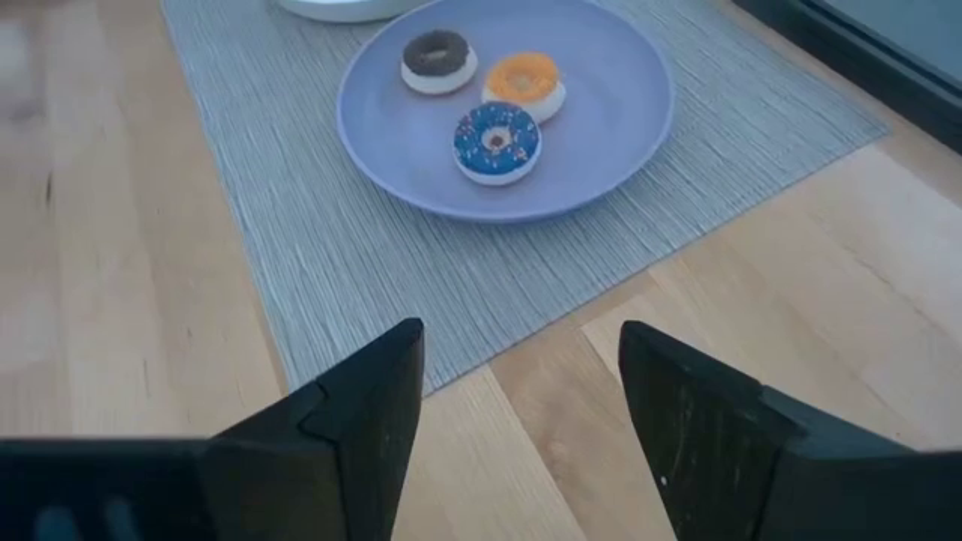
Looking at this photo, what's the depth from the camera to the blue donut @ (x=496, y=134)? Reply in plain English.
Estimated at 27.3 cm.
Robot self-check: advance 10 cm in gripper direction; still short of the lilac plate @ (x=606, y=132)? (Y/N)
Y.
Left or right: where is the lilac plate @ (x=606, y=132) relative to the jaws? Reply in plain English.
For the lilac plate @ (x=606, y=132), it's right.
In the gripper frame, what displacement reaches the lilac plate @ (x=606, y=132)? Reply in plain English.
Go 6.5 cm right, 3.0 cm up and 20.8 cm forward.
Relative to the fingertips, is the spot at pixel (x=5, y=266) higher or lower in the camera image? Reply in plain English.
The spot at pixel (x=5, y=266) is higher in the camera image.
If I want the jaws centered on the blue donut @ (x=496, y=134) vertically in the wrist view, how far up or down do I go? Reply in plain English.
You need 3.1 cm up.
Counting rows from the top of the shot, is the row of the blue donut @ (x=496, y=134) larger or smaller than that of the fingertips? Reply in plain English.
The row number is smaller for the blue donut @ (x=496, y=134).
